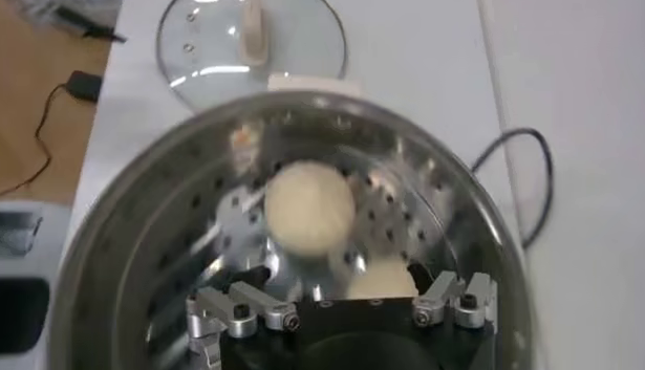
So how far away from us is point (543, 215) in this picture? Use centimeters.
48.4 centimeters
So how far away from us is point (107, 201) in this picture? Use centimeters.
22.2 centimeters
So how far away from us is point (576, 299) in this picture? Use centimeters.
45.9 centimeters
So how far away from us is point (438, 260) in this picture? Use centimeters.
28.1 centimeters
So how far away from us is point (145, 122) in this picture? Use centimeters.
46.8 centimeters
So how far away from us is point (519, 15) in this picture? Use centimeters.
60.2 centimeters
